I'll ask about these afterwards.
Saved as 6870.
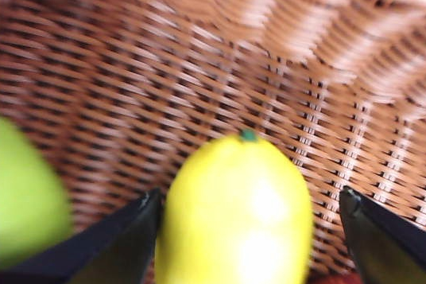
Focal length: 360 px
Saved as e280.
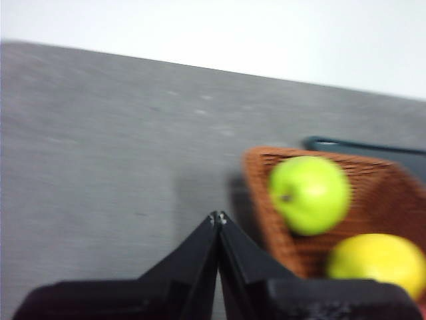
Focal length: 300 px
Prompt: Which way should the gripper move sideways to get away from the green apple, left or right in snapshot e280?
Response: left

